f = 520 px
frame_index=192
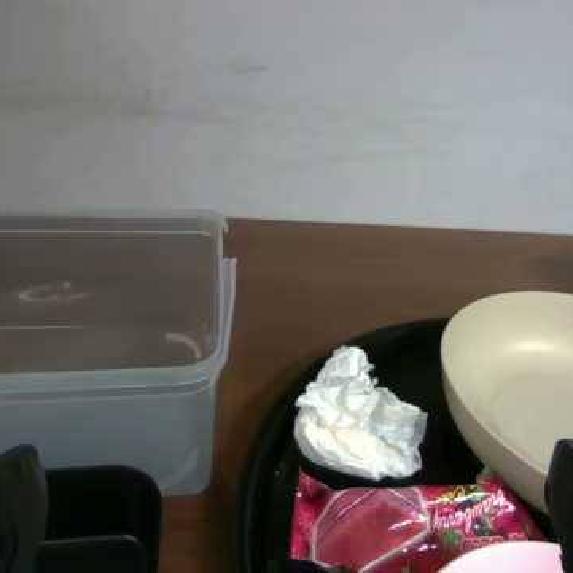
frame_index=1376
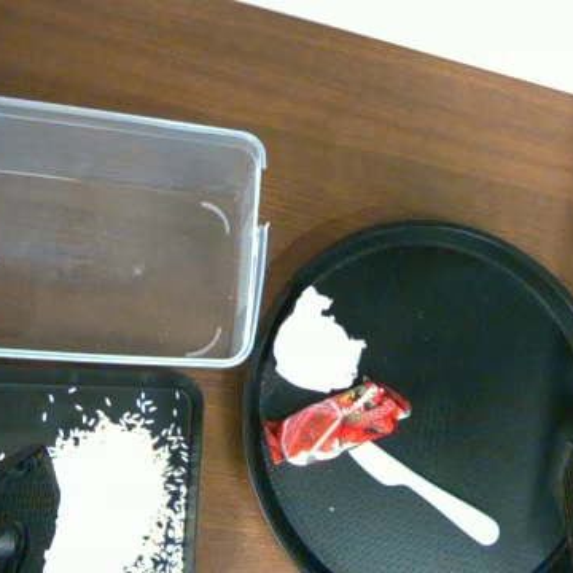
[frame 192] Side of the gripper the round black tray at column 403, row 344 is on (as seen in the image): right
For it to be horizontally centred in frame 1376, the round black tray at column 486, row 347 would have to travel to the left.
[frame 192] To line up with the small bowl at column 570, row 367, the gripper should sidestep right.
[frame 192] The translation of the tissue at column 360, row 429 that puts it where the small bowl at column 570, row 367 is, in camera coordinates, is 17.1cm to the right, 2.0cm up and 9.7cm forward.
